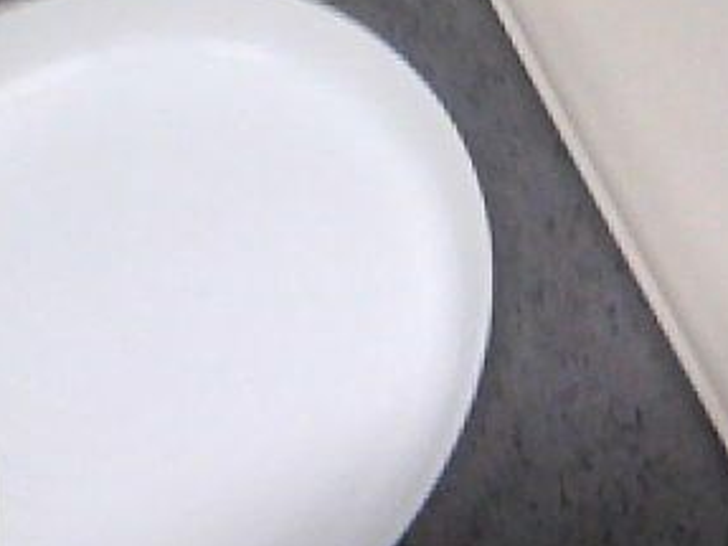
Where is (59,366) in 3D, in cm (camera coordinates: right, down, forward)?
(-7.2, 2.2, 29.5)

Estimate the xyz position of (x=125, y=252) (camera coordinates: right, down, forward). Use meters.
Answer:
(-0.059, -0.005, 0.306)

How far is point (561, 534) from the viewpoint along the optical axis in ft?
0.832

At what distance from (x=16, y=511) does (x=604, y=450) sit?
0.426 ft

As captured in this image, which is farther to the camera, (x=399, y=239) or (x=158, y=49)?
(x=158, y=49)

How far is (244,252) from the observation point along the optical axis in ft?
0.980

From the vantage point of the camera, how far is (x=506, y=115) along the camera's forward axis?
0.303 m

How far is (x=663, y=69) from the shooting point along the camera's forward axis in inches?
11.61

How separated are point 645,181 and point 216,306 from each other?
10.3 centimetres

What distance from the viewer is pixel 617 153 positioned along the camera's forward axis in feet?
0.942

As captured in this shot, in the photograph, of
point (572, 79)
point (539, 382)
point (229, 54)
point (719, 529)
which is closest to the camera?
point (719, 529)

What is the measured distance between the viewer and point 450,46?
1.035 ft

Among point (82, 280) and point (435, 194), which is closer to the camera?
point (435, 194)

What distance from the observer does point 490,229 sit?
29.0 cm

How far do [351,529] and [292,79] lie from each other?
115 millimetres

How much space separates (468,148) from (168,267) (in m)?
0.078

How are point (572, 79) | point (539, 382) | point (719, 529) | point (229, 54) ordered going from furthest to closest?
point (229, 54) > point (572, 79) > point (539, 382) > point (719, 529)

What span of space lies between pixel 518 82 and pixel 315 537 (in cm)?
12.1

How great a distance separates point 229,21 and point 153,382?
95mm

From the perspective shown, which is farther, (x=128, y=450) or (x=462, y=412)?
(x=128, y=450)

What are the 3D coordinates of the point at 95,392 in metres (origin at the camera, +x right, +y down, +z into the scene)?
(-0.062, 0.028, 0.289)

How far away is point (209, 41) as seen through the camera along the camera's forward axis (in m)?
0.320

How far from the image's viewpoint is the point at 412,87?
28.8 cm
